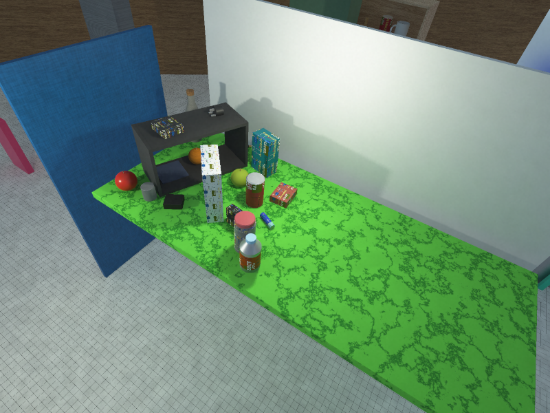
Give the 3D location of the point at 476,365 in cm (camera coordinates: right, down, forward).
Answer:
(52.4, 41.5, 82.2)

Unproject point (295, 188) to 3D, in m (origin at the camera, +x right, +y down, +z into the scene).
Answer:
(0.078, -0.070, 1.216)

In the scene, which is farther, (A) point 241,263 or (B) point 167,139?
(B) point 167,139

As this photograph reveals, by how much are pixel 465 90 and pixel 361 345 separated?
0.782m

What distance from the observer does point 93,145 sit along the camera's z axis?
4.541 ft

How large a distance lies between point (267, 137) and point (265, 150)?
4.9 centimetres

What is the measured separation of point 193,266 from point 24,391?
3.031ft

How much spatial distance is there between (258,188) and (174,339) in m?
0.998

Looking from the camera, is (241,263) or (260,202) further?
(260,202)

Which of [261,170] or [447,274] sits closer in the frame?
[447,274]

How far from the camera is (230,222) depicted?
1088mm

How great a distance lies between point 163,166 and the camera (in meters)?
1.264

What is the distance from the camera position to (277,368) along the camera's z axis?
154.0 centimetres

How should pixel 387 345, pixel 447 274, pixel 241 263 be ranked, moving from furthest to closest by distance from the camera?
pixel 447 274 > pixel 241 263 > pixel 387 345

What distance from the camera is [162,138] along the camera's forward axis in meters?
1.071

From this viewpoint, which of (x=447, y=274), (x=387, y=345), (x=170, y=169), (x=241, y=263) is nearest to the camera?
(x=387, y=345)

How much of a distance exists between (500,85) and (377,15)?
1.709 metres

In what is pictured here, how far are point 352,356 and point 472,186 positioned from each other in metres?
0.702

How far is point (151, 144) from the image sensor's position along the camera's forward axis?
1041 mm

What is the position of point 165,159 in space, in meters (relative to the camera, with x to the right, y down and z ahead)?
(-0.462, -0.198, 1.327)

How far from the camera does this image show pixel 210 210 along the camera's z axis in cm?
105.3

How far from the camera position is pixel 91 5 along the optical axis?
1729mm

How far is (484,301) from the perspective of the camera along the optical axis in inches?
37.80
